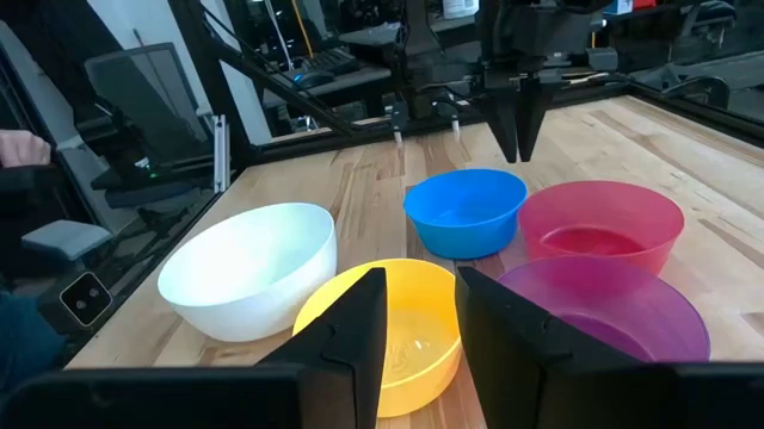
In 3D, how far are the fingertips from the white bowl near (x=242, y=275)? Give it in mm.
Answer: Around 331 millimetres, I'd say.
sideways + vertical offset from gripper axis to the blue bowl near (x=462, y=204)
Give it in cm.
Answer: It's 7.2 centimetres right and 8.6 centimetres down in the gripper's frame.
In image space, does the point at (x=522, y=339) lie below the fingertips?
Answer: Yes.
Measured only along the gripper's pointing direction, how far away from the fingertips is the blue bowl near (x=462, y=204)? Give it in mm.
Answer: Around 318 millimetres forward.
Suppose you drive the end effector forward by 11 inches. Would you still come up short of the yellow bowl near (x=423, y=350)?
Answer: no
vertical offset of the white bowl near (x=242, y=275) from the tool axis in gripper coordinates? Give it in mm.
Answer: Move 141 millimetres down.
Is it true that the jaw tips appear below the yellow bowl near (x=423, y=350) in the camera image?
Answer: No.
